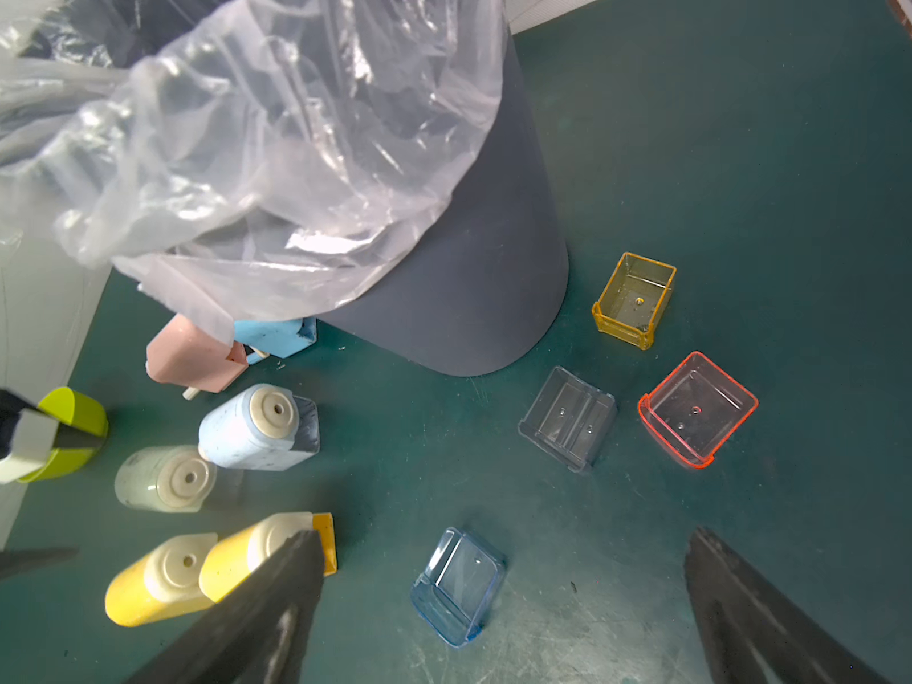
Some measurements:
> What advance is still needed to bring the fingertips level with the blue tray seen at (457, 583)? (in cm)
12.6
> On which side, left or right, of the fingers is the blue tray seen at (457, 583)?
left
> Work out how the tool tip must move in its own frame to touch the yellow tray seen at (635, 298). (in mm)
right by 111, down by 31, forward by 236
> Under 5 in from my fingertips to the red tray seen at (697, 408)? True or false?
false
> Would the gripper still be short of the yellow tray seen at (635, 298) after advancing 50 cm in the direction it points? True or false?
false
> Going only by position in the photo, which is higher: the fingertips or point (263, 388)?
point (263, 388)
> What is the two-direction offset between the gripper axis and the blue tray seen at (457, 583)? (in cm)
left by 3.4, down by 21.3
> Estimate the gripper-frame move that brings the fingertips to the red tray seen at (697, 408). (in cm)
right by 14.4, down by 8.5, forward by 16.9
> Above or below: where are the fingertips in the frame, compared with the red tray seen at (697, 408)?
below
